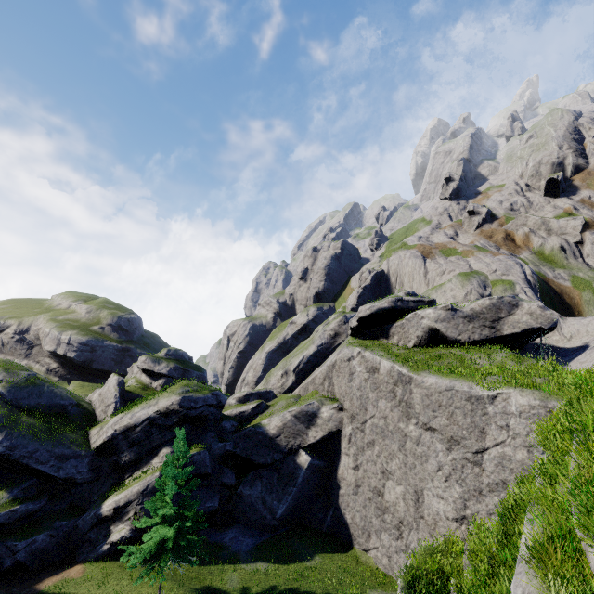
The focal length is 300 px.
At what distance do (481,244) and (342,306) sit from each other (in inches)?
1156

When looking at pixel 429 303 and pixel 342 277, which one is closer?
pixel 429 303

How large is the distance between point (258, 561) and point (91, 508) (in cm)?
1494

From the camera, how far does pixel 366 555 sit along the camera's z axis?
25266 millimetres

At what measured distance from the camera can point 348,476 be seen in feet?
96.4

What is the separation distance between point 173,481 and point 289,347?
46299mm

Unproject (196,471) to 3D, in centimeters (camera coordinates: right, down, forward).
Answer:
(-853, 1474, 2516)

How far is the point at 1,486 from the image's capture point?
24953 millimetres

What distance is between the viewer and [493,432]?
18.0m

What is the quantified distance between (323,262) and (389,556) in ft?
199

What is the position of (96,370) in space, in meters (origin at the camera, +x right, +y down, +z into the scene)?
(-32.85, 12.12, 48.78)

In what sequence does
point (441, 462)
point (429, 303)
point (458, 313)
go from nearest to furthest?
point (441, 462), point (458, 313), point (429, 303)

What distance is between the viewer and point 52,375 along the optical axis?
48.9 metres

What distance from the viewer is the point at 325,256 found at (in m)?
77.0

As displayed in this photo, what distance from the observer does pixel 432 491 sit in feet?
67.5

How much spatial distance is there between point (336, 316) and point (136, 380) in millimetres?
31280

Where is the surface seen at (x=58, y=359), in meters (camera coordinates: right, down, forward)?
(-39.15, 10.26, 48.66)

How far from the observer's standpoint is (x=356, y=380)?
29219 millimetres

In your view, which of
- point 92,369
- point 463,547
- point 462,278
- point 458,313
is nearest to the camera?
point 463,547

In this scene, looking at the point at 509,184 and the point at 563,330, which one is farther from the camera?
the point at 509,184

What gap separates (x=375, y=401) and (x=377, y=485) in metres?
7.05

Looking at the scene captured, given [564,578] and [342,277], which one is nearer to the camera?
[564,578]

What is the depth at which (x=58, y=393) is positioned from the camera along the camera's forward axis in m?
29.2
